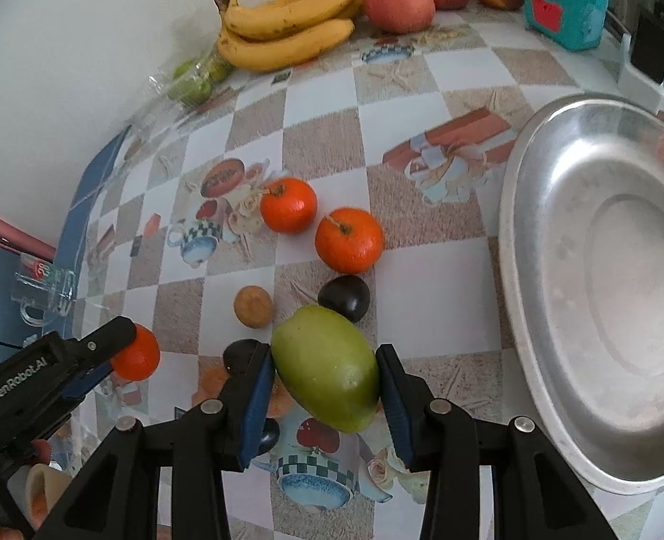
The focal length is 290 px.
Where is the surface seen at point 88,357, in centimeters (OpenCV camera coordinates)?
(-12.6, 4.5, 10.6)

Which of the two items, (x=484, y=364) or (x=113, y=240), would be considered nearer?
(x=484, y=364)

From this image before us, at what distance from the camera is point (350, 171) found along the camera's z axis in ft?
0.623

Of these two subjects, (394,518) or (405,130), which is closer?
(394,518)

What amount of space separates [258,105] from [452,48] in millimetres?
197

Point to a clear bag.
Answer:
[195,79]

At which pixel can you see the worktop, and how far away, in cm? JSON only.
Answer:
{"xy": [419, 326], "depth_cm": 14.6}

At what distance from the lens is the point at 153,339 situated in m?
0.162

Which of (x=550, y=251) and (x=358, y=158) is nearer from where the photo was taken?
(x=550, y=251)

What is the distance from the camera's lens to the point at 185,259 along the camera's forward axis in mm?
229

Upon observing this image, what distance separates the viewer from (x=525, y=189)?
0.397 feet

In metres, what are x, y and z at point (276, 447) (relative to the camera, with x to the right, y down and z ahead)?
(-0.033, 0.107, 0.150)

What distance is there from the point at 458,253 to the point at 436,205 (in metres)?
0.032

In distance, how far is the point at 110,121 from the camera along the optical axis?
433 millimetres

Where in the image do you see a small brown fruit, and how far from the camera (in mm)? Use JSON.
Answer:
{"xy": [253, 307], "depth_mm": 164}

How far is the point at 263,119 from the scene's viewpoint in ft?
0.798

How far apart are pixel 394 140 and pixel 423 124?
0.025 meters

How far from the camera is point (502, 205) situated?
0.116 metres

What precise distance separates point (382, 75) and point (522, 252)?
0.187 metres

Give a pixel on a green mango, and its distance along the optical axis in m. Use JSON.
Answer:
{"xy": [326, 369], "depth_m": 0.095}

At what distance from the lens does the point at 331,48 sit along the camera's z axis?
250mm

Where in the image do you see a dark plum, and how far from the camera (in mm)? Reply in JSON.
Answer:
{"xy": [344, 298], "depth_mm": 146}
